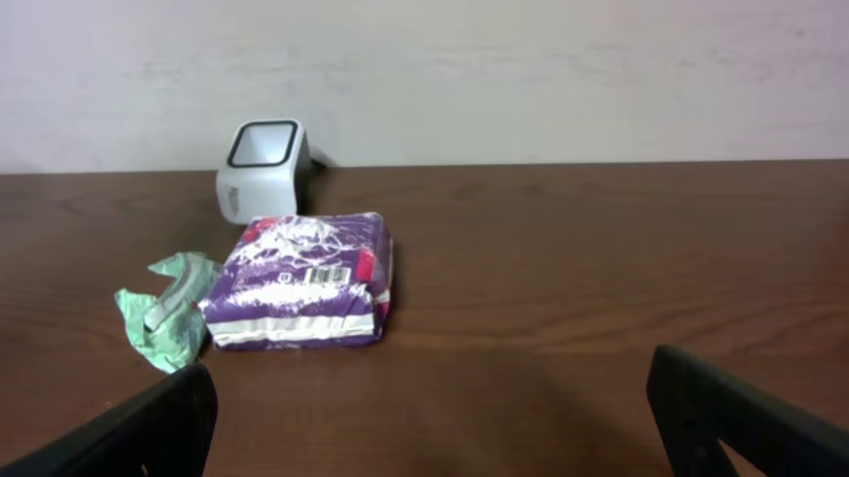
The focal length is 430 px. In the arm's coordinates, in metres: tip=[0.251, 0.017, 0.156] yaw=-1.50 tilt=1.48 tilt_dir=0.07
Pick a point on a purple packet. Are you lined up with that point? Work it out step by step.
Purple packet: pixel (299, 296)
Going straight down, the gripper lands: below the image
Gap right in the image ≈ -0.090 m
Gap up in the image ≈ 0.175 m
Image right, in the arm's axes = (cos(yaw), sin(yaw)) = (cos(-1.50), sin(-1.50)) = (0.071, -0.997)
Image up, in the arm's axes = (-sin(yaw), cos(yaw)) = (0.997, 0.071)
Move = gap right × image right + gap up × image up = -0.090 × (0.071, -0.997) + 0.175 × (0.997, 0.071) = (0.168, 0.102) m
Target = tip + move = (0.251, 0.017) + (0.168, 0.102) = (0.419, 0.119) m
Length of the move = √(0.168² + 0.102²) = 0.197 m
Lined up (within 0.02 m)? 0.197 ≥ 0.02, so no
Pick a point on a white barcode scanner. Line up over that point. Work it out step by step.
White barcode scanner: pixel (263, 174)
Going straight down, the gripper lands: below the image
Gap right in the image ≈ -0.177 m
Gap up in the image ≈ 0.374 m
Image right, in the arm's axes = (cos(yaw), sin(yaw)) = (cos(-1.50), sin(-1.50)) = (0.071, -0.997)
Image up, in the arm's axes = (-sin(yaw), cos(yaw)) = (0.997, 0.071)
Move = gap right × image right + gap up × image up = -0.177 × (0.071, -0.997) + 0.374 × (0.997, 0.071) = (0.360, 0.203) m
Target = tip + move = (0.251, 0.017) + (0.360, 0.203) = (0.611, 0.220) m
Length of the move = √(0.360² + 0.203²) = 0.413 m
Lined up before moving (within 0.02 m)? 0.413 ≥ 0.02, so no
